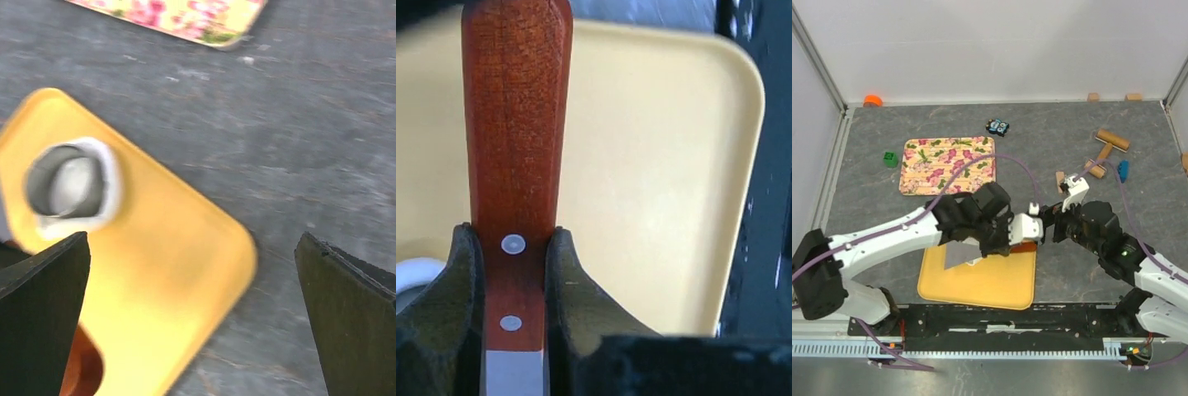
what is distance of the knife seen at column 514, row 112 to the camera
In m, please.
Answer:
0.110 m
How long would a straight line from the knife seen at column 514, row 112 to the spot at column 758, row 180 be? In m, please.
Answer:
0.192 m
Depth reading at the spot at column 664, row 267? In m, please.
Answer:
0.275 m
Of the spot at column 522, row 85 and the spot at column 742, row 266, which one is farther from the camera?
Answer:
the spot at column 742, row 266
What is the distance between the camera and the spot at column 471, row 154? In m, please.
Answer:
0.116 m
Looking at this photo, what's the depth of the spot at column 683, row 271? In m, please.
Answer:
0.277 m
Distance of the spot at column 758, row 180 from the lens? In m, please.
Answer:
0.271 m
Camera-to-spot at column 676, row 60 range? In m, please.
Answer:
0.246 m
